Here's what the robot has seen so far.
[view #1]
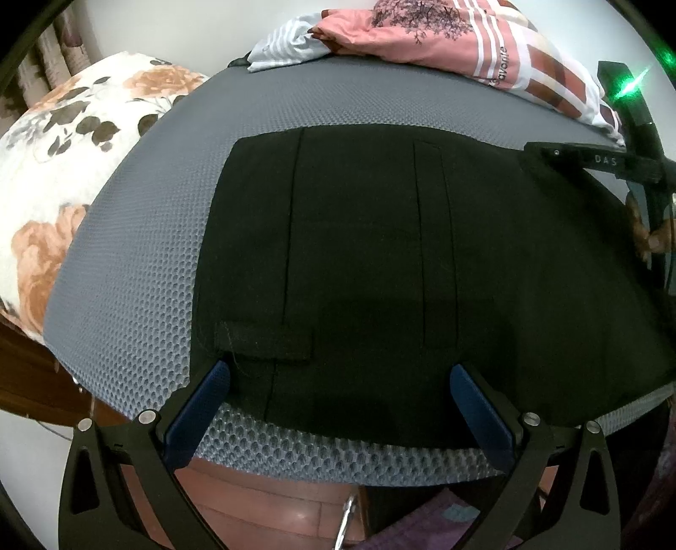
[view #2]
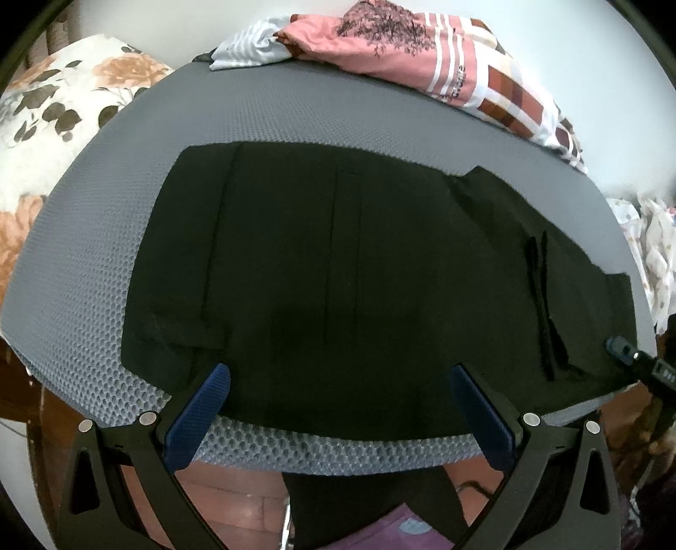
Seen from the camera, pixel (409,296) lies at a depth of 0.141 m.
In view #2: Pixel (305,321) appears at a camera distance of 0.126 m.
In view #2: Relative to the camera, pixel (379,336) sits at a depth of 0.132 m.
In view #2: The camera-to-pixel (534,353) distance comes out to 0.150 m.
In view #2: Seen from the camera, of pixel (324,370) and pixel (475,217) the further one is pixel (475,217).
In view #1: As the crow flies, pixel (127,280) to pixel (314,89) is 0.301 m.
